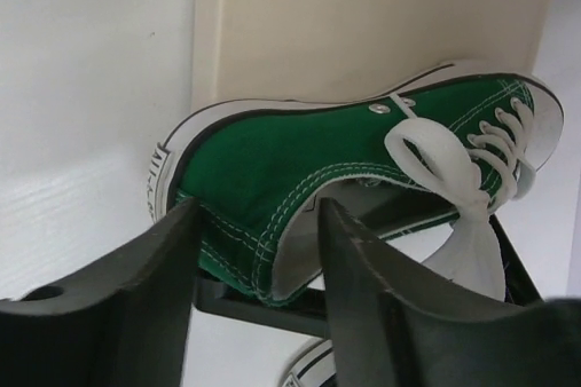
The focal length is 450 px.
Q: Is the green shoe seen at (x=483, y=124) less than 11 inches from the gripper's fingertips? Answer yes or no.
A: yes
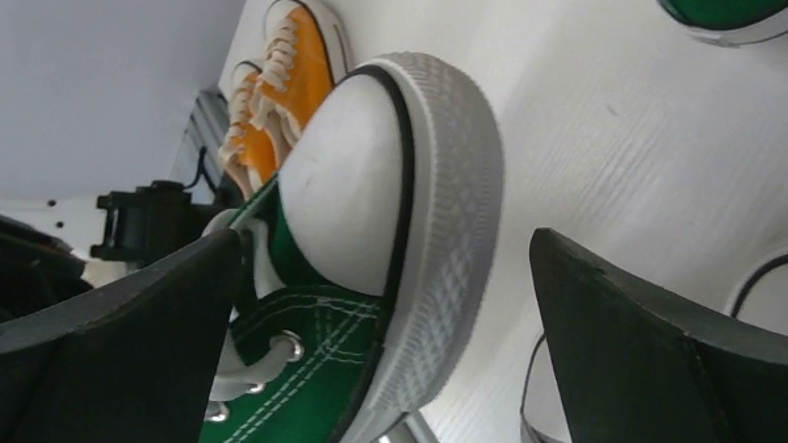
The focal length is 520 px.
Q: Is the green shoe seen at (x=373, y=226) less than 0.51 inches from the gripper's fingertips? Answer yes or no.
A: no
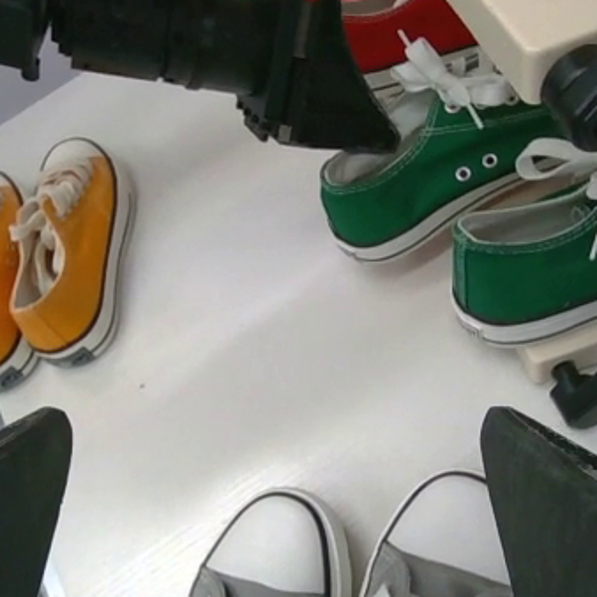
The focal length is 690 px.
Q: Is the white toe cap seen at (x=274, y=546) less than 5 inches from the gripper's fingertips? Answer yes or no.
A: no
